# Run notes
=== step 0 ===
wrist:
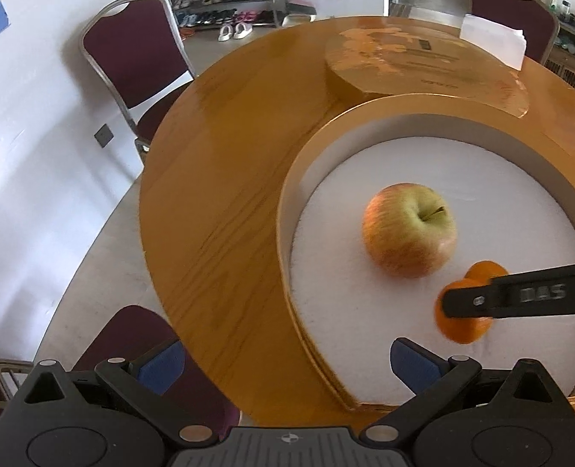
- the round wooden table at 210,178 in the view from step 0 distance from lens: 39.1 cm
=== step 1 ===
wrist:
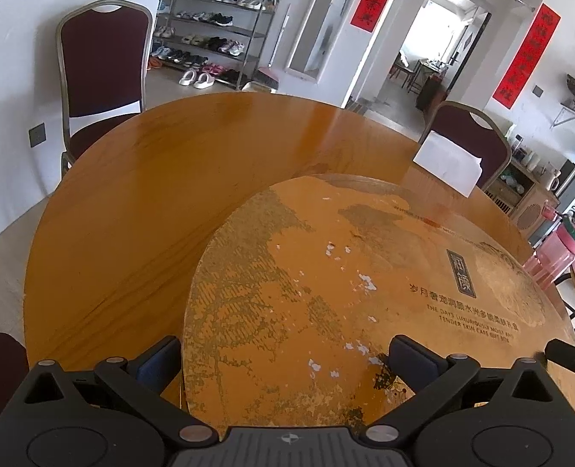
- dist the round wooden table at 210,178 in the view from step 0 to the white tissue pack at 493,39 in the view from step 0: 66.2 cm
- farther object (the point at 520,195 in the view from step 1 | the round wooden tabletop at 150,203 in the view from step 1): the point at 520,195 in the view from step 1
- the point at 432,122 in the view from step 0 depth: 34.1 cm
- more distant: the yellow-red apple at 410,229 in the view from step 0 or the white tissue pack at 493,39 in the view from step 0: the white tissue pack
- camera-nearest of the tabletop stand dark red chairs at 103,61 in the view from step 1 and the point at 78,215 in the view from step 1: the point at 78,215 in the view from step 1
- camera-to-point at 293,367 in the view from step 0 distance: 25.1 cm
